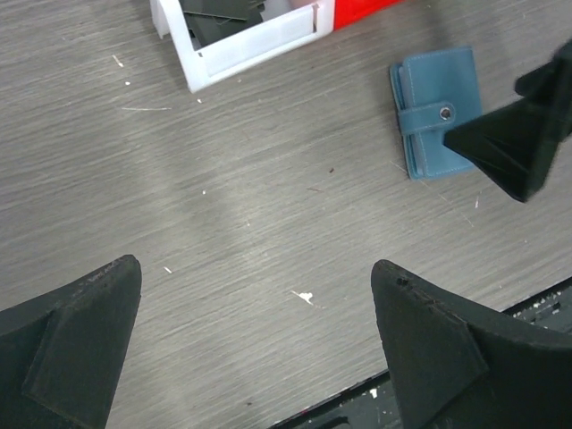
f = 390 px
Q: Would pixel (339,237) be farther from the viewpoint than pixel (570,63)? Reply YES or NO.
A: YES
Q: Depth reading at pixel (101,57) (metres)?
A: 0.282 metres
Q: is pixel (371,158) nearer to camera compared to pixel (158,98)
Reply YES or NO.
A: NO
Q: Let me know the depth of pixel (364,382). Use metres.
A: 0.365 metres
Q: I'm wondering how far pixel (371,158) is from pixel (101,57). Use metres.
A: 0.235 metres
